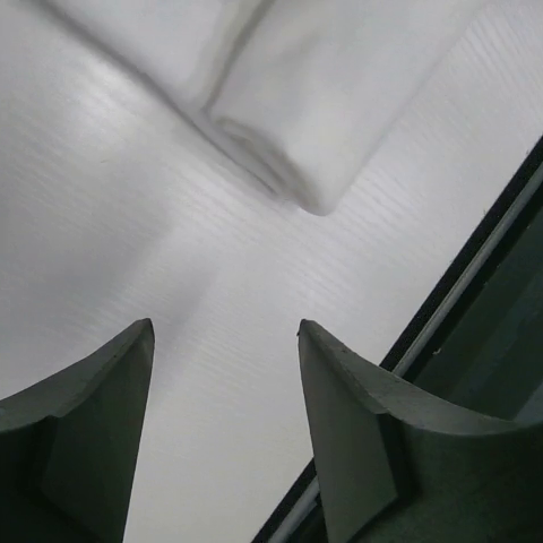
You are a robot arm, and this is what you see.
the t-shirt at (307,101) left-right relation to gripper:
right
TCP to the t-shirt at (307,101) along tool axis:
9.5 centimetres
